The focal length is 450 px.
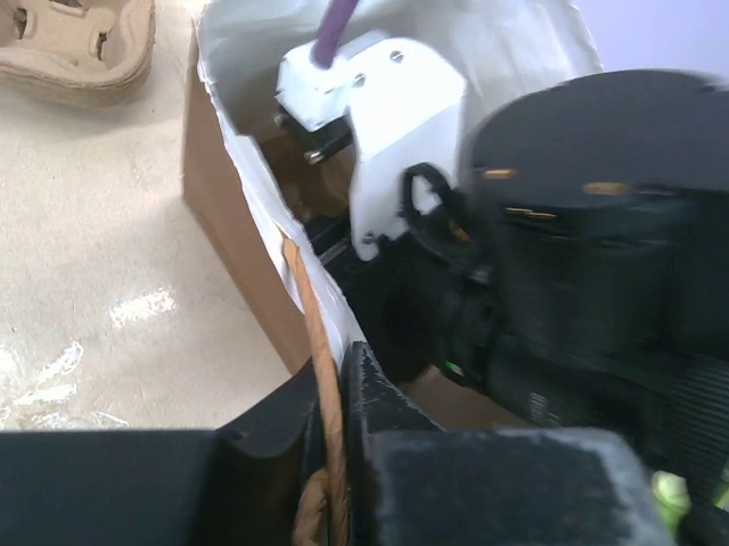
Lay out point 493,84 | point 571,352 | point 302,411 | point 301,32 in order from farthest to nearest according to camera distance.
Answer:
1. point 493,84
2. point 301,32
3. point 571,352
4. point 302,411

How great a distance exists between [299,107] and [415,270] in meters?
0.08

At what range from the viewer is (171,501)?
3.0cm

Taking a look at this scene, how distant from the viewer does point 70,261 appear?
0.31 metres

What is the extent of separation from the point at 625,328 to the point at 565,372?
3.6cm

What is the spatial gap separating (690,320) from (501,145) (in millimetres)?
55

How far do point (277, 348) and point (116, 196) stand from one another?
0.546 feet

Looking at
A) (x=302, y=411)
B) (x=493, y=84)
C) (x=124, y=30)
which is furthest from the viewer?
(x=124, y=30)

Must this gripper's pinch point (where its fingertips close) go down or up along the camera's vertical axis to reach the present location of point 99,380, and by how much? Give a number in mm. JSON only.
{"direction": "down", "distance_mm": 49}

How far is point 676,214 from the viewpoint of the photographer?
0.259ft

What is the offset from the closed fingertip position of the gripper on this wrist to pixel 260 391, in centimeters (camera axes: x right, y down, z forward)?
(-8.1, 6.8, 20.6)

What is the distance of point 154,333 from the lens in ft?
1.07

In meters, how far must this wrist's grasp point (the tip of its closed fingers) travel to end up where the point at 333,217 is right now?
0.07

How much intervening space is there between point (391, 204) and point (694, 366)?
114 millimetres

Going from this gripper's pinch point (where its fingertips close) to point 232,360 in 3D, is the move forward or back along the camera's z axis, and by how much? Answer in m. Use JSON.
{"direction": "forward", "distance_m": 0.200}

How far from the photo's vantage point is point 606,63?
0.50m

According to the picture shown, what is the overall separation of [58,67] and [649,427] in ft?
1.11

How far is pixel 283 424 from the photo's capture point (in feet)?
0.26

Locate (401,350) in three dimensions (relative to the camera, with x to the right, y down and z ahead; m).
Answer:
(0.014, 0.035, 0.207)

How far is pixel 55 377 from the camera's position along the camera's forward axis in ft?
0.98

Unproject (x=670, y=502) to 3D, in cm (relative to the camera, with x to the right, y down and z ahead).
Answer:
(7.3, 5.5, 10.8)

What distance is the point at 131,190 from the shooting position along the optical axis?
33.2cm

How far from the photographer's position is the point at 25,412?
289mm

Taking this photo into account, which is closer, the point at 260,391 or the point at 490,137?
the point at 490,137

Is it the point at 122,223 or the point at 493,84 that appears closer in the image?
the point at 493,84

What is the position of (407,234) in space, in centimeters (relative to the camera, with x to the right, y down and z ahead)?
(1.5, -1.8, 19.5)

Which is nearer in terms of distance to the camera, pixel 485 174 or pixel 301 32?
pixel 485 174
